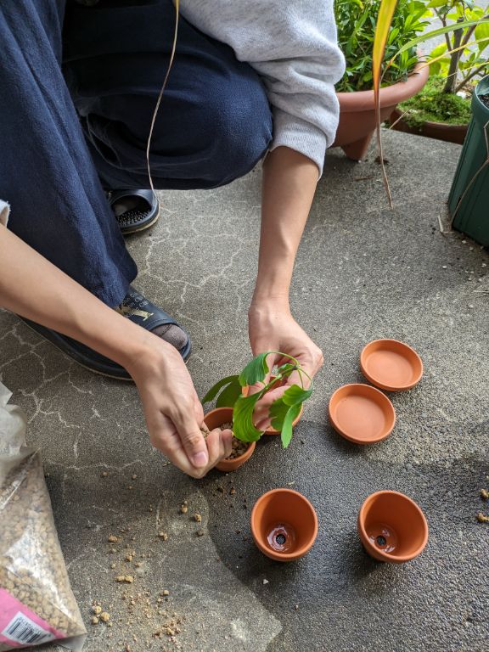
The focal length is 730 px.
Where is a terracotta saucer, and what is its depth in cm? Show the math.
Location: (362, 413)
Opposite edges: (331, 397), (391, 429)
Size in pixels = sqrt((391 - 331)^2 + (429 - 397)^2) = 68 px
True size ≈ 7.6 cm
Depth = focal length * true size / size in pixels = 730 * 7.6 / 68 = 81.6 cm
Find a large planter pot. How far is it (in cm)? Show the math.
Location: (365, 112)
Opposite edges: (333, 146), (427, 66)
Size in pixels = sqrt((427 - 333)^2 + (146 - 66)^2) = 123 px
True size ≈ 17.1 cm
Depth = focal length * true size / size in pixels = 730 * 17.1 / 123 = 101.5 cm
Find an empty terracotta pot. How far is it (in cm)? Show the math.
Location: (283, 525)
Opposite edges: (275, 489), (292, 560)
Size in pixels = sqrt((292 - 275)^2 + (560 - 489)^2) = 73 px
True size ≈ 7.3 cm
Depth = focal length * true size / size in pixels = 730 * 7.3 / 73 = 73.0 cm
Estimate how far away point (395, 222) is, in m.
1.03
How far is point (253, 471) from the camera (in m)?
0.78
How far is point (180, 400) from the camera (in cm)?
65.0
